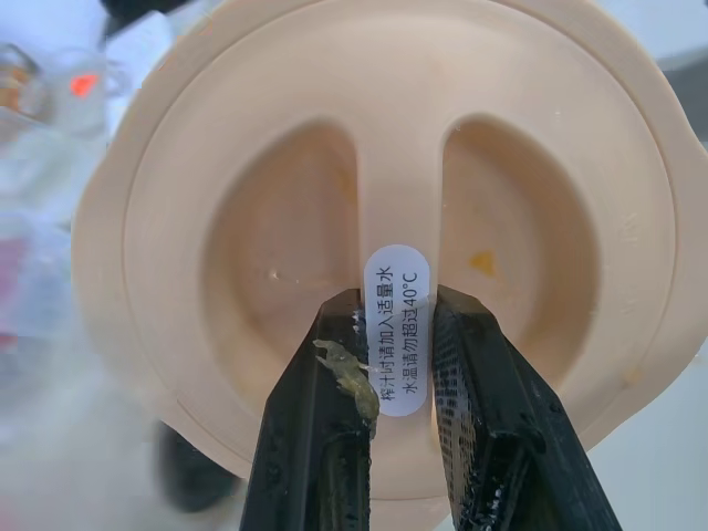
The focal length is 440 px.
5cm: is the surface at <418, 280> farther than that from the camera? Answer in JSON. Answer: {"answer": true}
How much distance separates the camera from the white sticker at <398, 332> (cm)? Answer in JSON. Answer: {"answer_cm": 8.9}
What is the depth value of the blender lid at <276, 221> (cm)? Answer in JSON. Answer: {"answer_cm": 10.0}
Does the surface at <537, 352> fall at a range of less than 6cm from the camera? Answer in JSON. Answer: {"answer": false}
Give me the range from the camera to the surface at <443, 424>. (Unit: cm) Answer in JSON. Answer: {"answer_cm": 8.5}
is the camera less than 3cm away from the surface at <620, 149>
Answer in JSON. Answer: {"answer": false}
